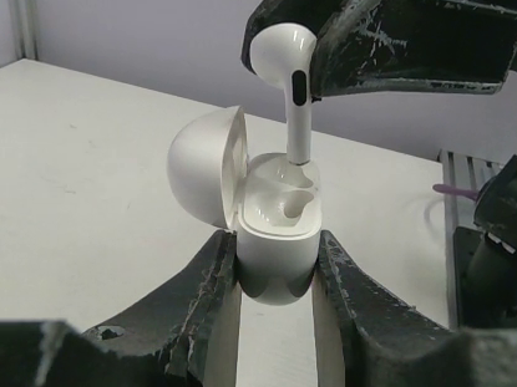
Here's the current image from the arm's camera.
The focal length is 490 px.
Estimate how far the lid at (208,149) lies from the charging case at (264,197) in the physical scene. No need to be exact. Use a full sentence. Taking depth into account, the charging case at (264,197) and the lid at (208,149) are 2 centimeters apart.
